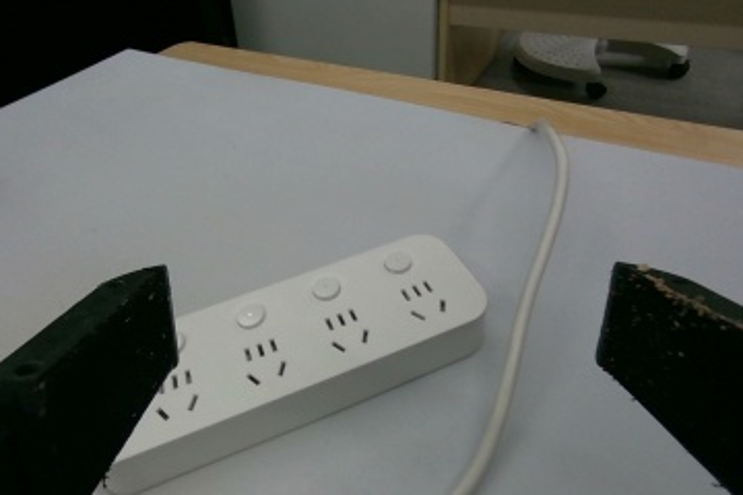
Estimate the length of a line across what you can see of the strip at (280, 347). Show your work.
Physical span ~ 7.2 cm
Edges: (258, 292), (310, 422)
Span in the image = sqrt((310 - 258)**2 + (422 - 292)**2) = 140 px
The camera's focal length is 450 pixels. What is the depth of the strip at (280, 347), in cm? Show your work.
Distance from the camera = focal length * physical span / span in the image = 450 * 7.2 / 140 = 23.1 cm
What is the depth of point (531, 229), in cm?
29.9
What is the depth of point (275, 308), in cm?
23.5
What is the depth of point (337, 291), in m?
0.237
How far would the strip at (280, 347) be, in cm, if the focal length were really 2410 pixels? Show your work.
Distance from the camera = focal length * physical span / span in the image = 2410 * 7.2 / 140 = 123.9 cm
